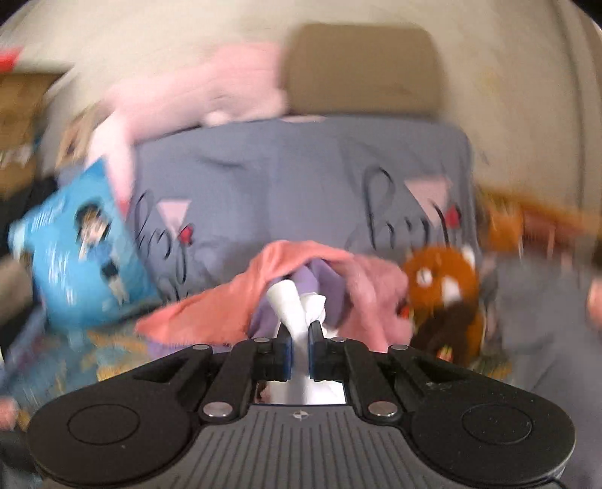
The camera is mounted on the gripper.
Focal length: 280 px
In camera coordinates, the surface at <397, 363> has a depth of 78 mm.
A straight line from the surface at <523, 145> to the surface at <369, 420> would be 776 mm long.
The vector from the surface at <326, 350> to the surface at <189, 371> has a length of 50 mm.
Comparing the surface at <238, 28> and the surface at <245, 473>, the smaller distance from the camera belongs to the surface at <245, 473>.
